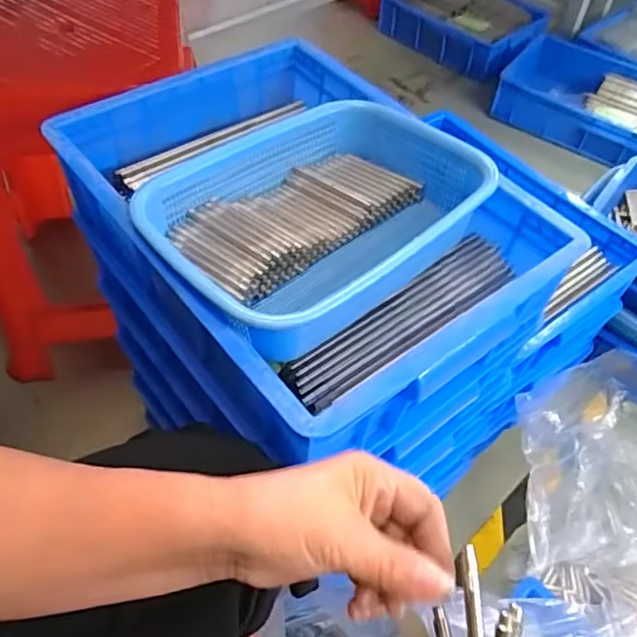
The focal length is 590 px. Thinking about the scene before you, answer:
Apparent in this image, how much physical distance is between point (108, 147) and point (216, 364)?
0.818 ft

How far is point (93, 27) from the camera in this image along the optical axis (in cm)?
75.2

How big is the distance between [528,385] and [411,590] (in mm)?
564

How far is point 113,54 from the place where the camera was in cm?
72.8

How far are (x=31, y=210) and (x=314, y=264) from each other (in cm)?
68.2

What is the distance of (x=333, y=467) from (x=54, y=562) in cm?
15.3

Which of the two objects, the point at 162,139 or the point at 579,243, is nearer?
the point at 579,243

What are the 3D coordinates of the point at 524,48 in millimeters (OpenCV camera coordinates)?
(551, -721, 1583)

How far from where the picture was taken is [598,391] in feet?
3.140

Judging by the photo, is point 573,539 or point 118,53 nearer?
point 118,53

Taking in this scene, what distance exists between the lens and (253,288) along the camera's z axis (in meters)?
0.489

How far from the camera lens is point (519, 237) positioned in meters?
0.532

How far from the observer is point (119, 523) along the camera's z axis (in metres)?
0.304

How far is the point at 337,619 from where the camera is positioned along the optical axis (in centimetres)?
65.6

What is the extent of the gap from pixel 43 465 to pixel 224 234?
0.807 ft

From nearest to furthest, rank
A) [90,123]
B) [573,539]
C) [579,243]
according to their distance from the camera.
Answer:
[579,243] < [90,123] < [573,539]

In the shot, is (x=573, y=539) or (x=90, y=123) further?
(x=573, y=539)

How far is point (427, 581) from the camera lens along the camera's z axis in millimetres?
284

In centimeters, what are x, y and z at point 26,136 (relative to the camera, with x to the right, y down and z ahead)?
(-32.8, -20.4, 66.6)

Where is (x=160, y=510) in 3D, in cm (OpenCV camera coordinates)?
(-8.2, 9.9, 30.6)

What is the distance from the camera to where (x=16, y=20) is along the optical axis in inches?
28.82

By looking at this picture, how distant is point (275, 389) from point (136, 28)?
602mm

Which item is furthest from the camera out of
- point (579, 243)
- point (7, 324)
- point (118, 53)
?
point (7, 324)
